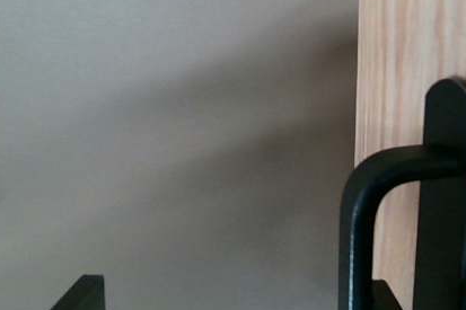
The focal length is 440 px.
Where's the handle @ (353, 264) relative to the claw, left or right?
a) left
b) right

b

